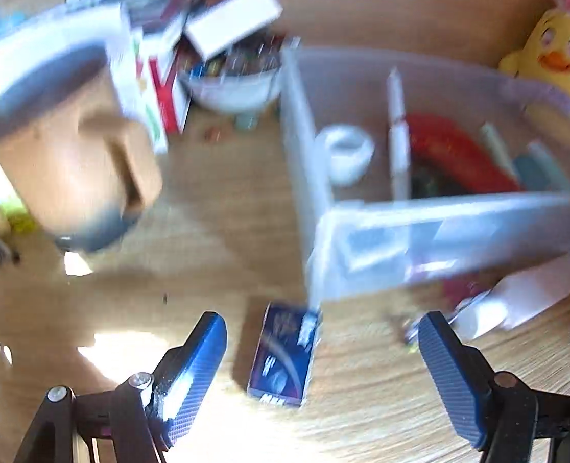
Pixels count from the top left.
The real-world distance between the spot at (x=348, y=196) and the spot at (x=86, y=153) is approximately 7 in.
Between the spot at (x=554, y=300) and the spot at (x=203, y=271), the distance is 9 in.
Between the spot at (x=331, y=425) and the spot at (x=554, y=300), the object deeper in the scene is the spot at (x=554, y=300).
